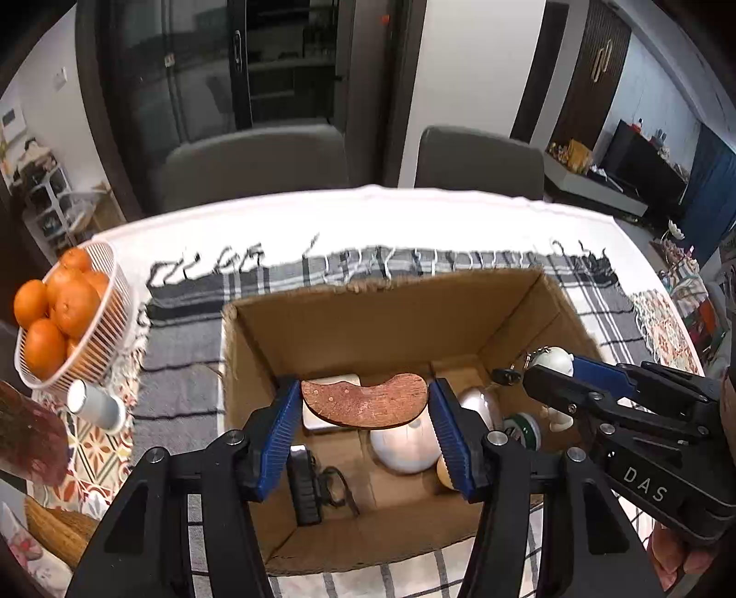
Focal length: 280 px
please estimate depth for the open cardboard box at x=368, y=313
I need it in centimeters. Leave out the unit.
18.8
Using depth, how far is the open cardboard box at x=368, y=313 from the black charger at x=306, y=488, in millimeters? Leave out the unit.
150
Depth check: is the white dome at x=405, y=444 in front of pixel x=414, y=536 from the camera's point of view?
no
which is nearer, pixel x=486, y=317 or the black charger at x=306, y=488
black charger at x=306, y=488
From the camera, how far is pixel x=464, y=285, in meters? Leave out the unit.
0.185
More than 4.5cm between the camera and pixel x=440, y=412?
yes
